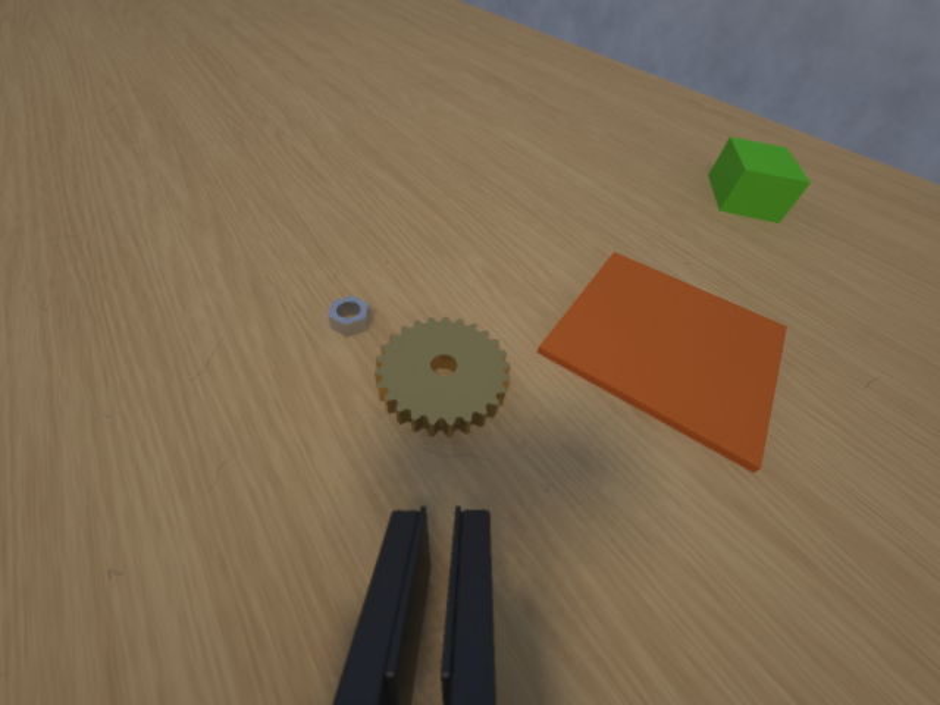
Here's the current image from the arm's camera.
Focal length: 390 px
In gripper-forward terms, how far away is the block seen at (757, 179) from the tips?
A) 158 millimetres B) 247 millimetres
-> A)
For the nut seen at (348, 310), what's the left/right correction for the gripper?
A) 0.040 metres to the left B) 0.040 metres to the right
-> A)
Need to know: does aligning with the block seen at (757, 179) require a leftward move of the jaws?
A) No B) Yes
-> A)
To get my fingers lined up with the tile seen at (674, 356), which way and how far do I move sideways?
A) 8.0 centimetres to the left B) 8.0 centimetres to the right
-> B)
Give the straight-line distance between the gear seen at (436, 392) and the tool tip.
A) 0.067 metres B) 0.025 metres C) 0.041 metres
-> C)
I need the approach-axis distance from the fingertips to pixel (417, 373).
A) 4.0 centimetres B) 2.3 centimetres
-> A)
